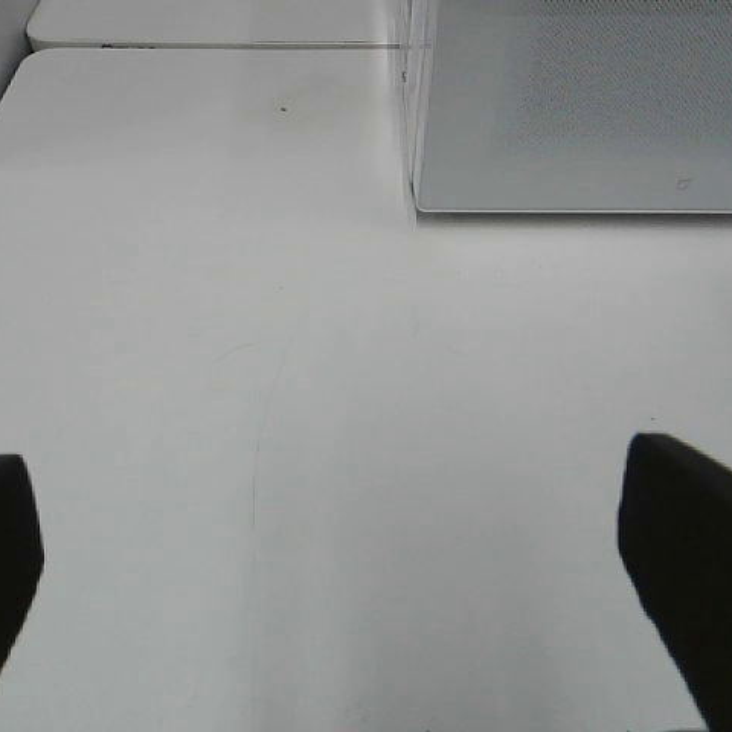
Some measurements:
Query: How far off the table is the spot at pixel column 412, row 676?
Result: 0 cm.
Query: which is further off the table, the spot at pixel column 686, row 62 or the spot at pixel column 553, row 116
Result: The spot at pixel column 686, row 62.
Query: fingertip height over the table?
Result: 25 cm.
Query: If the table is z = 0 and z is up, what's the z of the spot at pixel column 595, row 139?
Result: 7 cm.
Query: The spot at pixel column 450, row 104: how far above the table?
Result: 10 cm.
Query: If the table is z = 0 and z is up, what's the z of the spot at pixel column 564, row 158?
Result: 6 cm.
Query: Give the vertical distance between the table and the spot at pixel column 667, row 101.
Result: 10 cm.
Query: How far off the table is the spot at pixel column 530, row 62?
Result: 13 cm.
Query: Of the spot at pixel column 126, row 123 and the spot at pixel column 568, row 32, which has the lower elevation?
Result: The spot at pixel column 126, row 123.
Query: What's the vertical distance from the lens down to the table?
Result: 36 cm.
